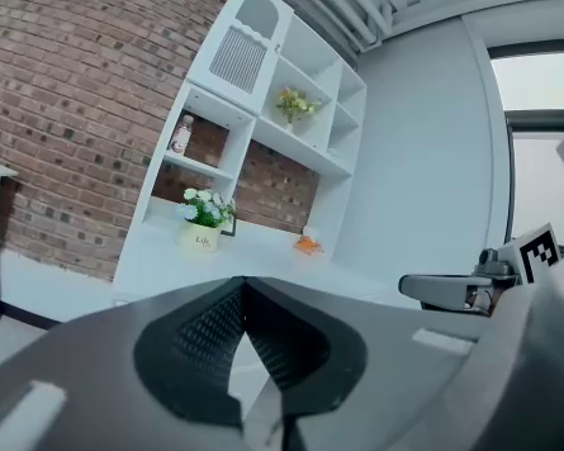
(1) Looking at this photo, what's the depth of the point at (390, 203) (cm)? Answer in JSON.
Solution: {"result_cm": 124.3}
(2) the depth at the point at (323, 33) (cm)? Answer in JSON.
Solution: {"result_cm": 114.5}
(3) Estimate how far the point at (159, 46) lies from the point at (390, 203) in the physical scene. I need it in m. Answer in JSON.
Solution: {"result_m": 1.642}
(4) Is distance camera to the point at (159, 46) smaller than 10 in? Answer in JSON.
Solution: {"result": false}
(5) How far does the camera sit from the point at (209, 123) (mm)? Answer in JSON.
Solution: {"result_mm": 806}
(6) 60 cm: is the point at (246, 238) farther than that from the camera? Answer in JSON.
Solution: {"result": true}
